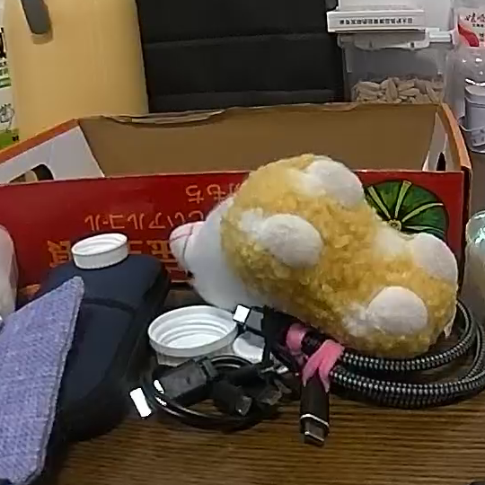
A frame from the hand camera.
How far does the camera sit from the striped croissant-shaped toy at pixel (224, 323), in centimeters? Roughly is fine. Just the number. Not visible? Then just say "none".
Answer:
none
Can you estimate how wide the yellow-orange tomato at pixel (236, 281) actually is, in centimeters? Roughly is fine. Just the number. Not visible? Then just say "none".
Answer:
none
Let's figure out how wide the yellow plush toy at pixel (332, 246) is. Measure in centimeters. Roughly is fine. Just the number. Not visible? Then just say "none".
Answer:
5
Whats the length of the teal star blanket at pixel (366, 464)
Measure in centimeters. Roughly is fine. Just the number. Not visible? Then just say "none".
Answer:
none
